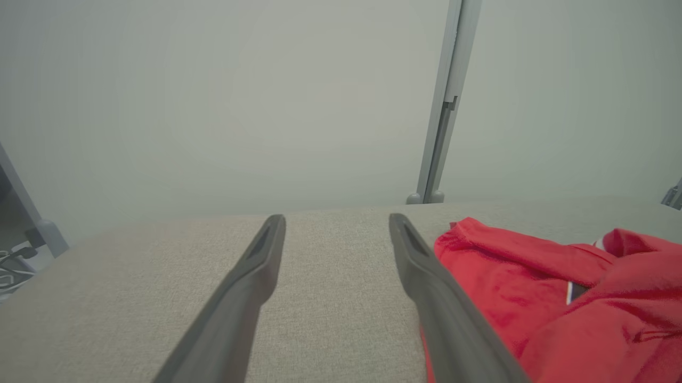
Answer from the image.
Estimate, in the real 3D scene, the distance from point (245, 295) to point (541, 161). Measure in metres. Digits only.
0.952

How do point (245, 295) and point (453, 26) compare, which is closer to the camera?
point (245, 295)

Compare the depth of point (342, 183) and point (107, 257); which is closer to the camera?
point (107, 257)

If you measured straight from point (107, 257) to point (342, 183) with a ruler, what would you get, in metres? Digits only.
0.506

